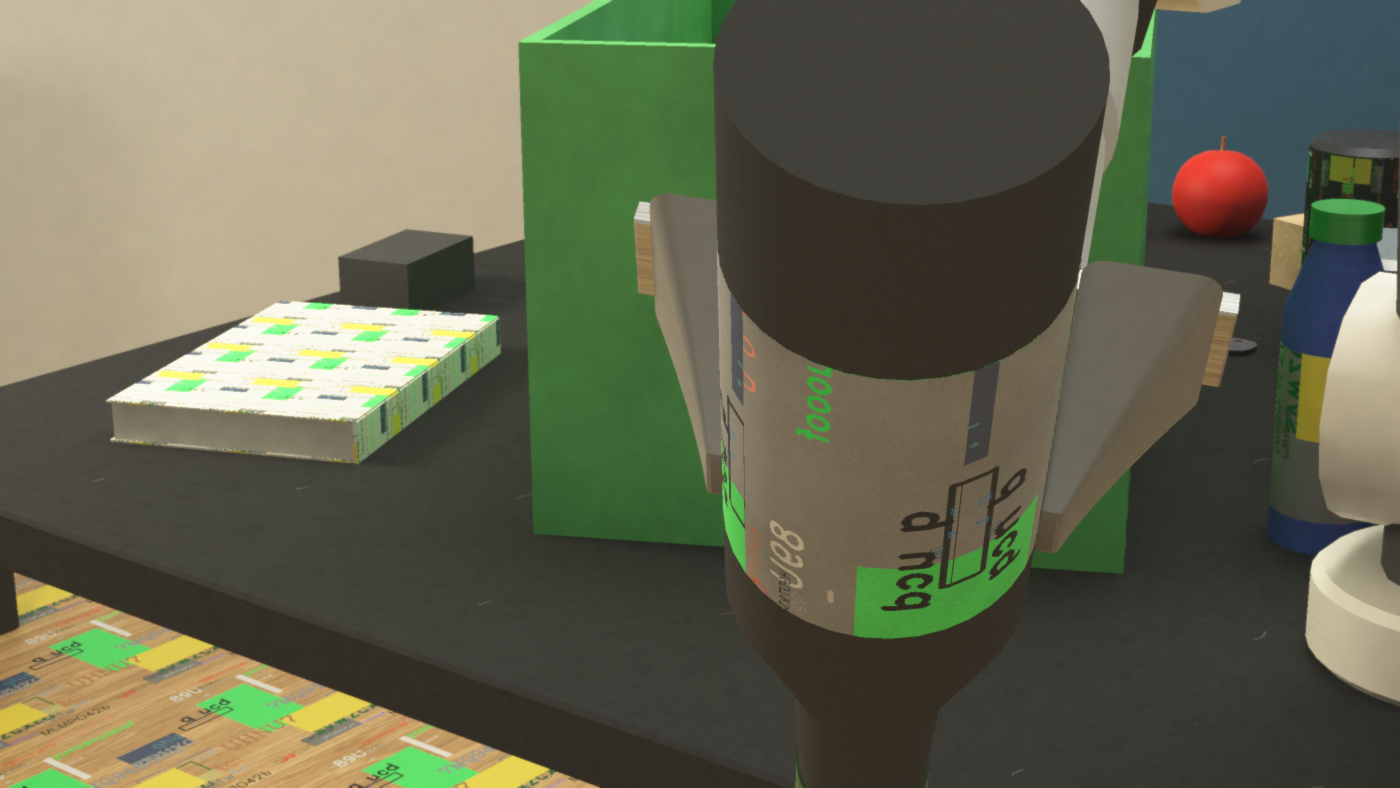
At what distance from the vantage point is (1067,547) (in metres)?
0.967

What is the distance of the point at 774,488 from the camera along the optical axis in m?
0.393

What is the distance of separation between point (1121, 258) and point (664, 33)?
351mm

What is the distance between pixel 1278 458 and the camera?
3.242 ft

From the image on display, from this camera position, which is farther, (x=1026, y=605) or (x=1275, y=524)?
(x=1275, y=524)

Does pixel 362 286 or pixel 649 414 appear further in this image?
pixel 362 286

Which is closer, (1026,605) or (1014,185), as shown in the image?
(1014,185)

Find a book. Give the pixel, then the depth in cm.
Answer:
(307, 381), 116.5 cm

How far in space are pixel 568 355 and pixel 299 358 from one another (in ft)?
0.880

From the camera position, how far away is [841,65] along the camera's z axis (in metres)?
0.344

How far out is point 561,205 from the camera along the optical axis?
967mm

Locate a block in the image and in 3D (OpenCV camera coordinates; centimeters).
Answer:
(408, 271), at (-17.4, -7.3, 135.0)

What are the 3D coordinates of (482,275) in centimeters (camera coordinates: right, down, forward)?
(-14.0, -7.6, 145.9)

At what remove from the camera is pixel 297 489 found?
1074 mm

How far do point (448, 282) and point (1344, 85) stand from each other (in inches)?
26.84

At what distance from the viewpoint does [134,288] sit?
371.5 centimetres

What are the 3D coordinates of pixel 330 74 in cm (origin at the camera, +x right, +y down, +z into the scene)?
(-63.3, -54.8, 388.6)

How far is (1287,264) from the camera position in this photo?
1.409 m

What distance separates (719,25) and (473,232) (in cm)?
289.8
